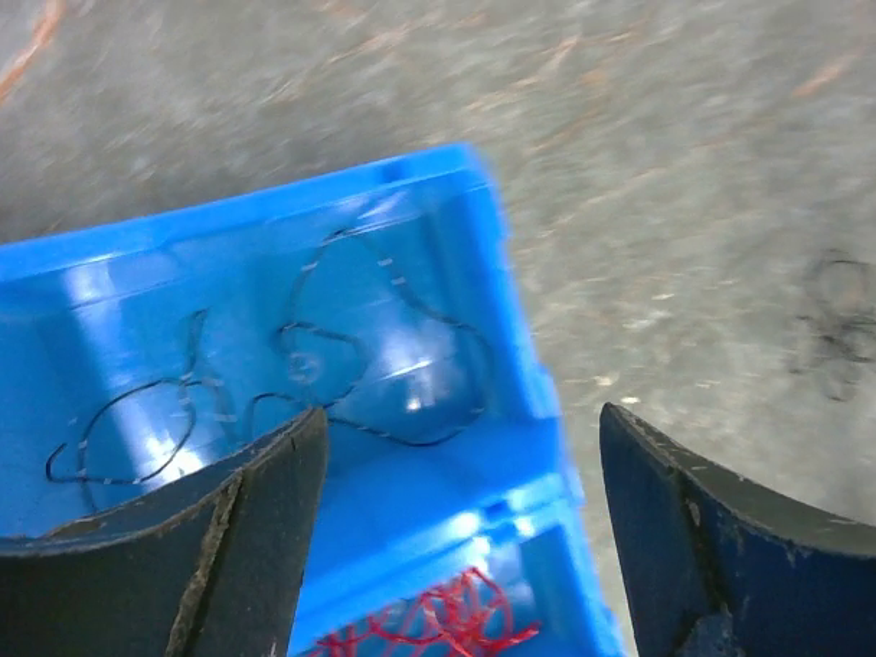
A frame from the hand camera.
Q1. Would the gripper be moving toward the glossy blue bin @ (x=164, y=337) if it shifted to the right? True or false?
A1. False.

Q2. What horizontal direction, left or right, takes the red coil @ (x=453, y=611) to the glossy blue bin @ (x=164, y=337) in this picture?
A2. Left.

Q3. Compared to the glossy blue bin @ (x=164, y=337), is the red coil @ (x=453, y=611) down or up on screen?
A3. Down.

